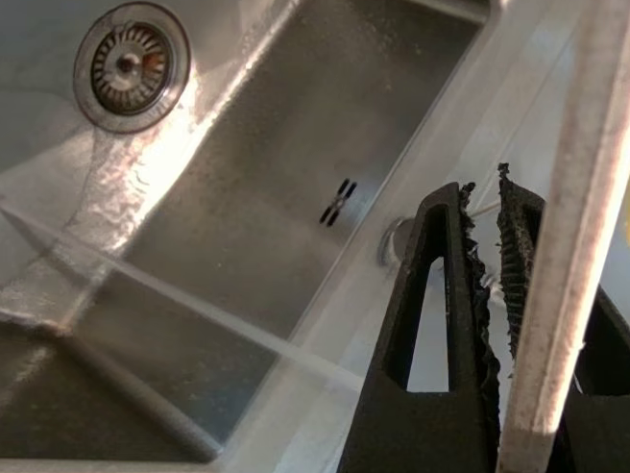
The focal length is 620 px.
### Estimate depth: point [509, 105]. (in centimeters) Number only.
67.9

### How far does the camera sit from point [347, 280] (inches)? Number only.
22.3

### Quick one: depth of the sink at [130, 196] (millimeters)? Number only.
610

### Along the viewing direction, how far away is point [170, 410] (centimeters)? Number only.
55.1

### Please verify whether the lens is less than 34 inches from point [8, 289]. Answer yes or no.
Yes

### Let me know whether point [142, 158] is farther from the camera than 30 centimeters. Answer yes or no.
Yes

